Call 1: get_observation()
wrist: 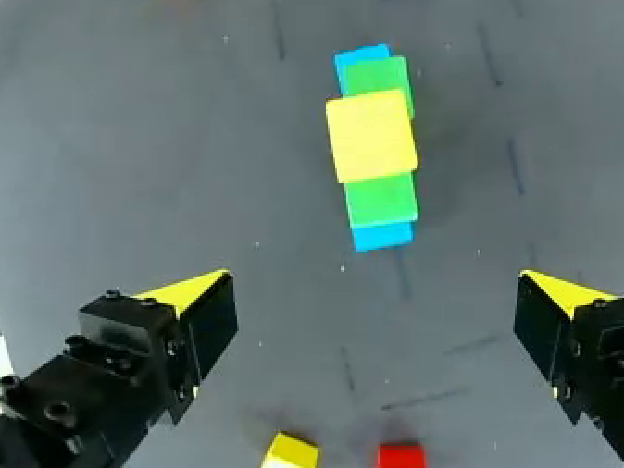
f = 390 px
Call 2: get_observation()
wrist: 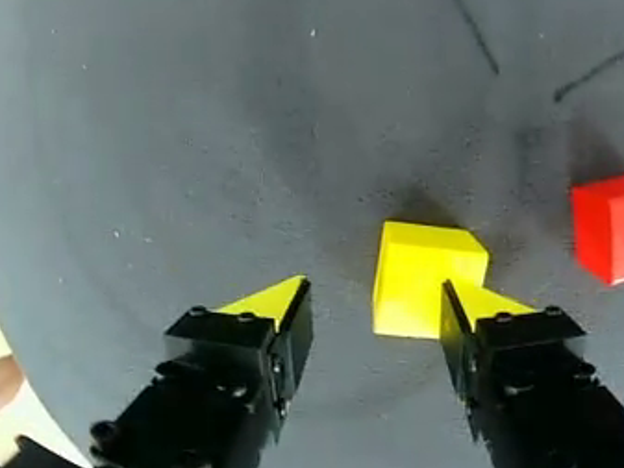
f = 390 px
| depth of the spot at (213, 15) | 130 mm |
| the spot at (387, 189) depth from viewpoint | 132 mm |
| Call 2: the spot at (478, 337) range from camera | 76 mm |
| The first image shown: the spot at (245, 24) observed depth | 229 mm |
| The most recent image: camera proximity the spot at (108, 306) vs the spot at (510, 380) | the spot at (510, 380) |
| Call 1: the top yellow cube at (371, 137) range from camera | 140 mm |
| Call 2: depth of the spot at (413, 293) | 106 mm |
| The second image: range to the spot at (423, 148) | 126 mm |
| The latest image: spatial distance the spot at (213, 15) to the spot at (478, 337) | 139 mm |
